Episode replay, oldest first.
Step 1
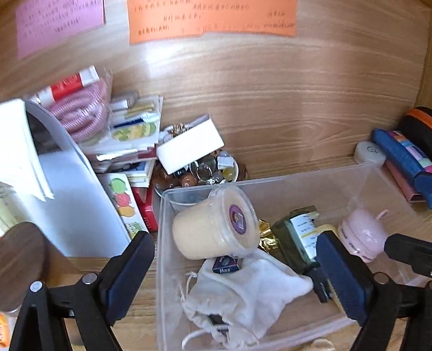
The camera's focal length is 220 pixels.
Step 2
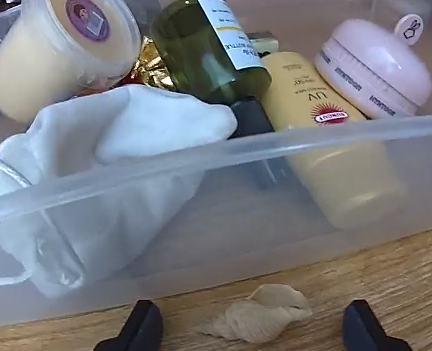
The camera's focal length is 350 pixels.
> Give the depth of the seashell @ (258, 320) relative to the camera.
10.9 cm.
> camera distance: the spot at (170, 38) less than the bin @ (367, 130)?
No.
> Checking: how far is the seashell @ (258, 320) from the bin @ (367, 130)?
7.3 cm.
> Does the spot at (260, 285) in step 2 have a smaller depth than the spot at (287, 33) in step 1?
Yes.
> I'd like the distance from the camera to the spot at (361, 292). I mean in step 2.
11.9 cm.
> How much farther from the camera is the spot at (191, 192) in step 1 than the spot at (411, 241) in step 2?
8.9 cm.
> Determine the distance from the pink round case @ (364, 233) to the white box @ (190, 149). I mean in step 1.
20.3 cm.
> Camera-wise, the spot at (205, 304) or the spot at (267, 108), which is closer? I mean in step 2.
The spot at (205, 304).
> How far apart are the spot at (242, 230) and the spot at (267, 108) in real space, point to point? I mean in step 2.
8.5 cm.
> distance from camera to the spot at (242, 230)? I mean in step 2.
9.4 cm.
